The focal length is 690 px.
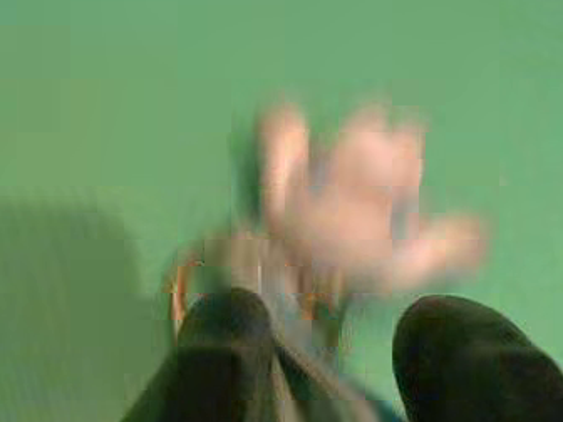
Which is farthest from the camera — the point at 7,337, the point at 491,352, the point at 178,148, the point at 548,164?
the point at 548,164

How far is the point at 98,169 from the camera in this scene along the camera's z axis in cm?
14.0

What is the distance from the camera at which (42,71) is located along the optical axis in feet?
0.494

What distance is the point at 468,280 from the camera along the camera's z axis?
0.476 feet

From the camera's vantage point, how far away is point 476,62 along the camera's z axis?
18.7 centimetres

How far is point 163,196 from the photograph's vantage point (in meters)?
0.140

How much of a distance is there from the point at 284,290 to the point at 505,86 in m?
0.095

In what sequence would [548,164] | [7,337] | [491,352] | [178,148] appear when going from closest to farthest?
1. [491,352]
2. [7,337]
3. [178,148]
4. [548,164]

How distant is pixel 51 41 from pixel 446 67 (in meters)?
0.098

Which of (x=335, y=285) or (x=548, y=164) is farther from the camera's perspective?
(x=548, y=164)

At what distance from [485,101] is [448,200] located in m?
0.038

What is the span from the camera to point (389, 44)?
7.16 inches

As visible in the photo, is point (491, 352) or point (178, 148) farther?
point (178, 148)

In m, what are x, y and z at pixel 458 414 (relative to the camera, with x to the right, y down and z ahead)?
(0.020, 0.023, 0.075)

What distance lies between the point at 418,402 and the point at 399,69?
0.110 meters

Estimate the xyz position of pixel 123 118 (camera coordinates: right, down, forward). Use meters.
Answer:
(-0.034, -0.020, 0.148)

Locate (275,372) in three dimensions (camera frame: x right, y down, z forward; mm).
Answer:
(-1, 26, 108)

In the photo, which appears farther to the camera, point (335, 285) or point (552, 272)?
point (552, 272)

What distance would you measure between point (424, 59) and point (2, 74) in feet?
0.337

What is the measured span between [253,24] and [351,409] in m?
0.113

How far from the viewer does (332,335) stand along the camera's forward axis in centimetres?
13.0

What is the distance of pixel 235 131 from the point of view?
15.2 centimetres

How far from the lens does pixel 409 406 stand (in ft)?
0.291
